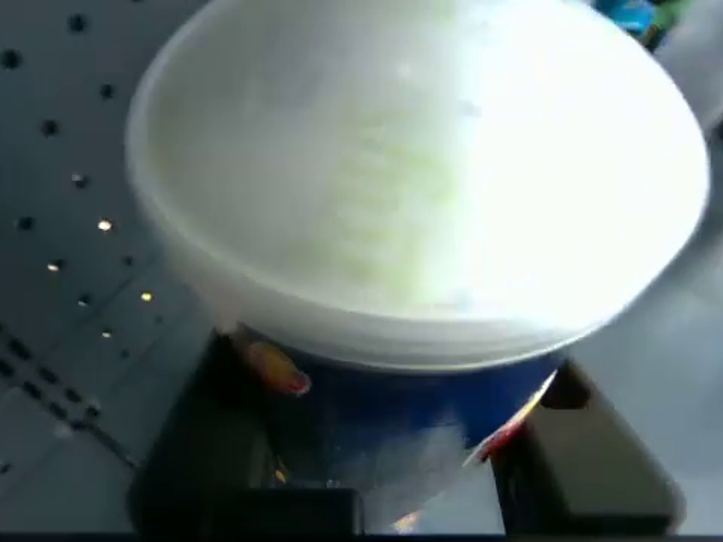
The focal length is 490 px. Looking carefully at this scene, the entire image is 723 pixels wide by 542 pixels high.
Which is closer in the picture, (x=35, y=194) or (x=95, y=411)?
(x=35, y=194)

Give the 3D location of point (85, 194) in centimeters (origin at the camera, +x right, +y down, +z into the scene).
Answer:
(-11.0, -3.0, 19.3)

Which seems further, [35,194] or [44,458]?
[44,458]

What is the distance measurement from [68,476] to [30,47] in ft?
0.603

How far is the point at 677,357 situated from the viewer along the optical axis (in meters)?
0.264

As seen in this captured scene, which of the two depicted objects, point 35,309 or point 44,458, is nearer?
point 35,309

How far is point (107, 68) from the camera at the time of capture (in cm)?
17.9

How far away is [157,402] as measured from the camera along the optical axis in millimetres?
244

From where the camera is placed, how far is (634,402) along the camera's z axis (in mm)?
248

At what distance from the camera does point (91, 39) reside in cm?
17.0

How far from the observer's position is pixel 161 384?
0.249m

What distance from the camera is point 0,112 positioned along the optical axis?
15.3cm

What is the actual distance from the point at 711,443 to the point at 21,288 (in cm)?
30.7

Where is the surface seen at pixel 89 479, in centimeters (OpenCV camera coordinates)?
(-12.6, 9.7, 22.2)

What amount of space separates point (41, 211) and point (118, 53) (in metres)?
0.065

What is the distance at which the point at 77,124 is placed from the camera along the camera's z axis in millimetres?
178

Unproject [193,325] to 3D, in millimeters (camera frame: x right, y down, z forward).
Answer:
(-93, 31, 270)

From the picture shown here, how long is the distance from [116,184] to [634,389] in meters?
0.262

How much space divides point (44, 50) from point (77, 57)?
0.012 meters

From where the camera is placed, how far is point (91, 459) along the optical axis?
227 millimetres

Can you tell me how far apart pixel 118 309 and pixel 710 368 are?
29.8 centimetres
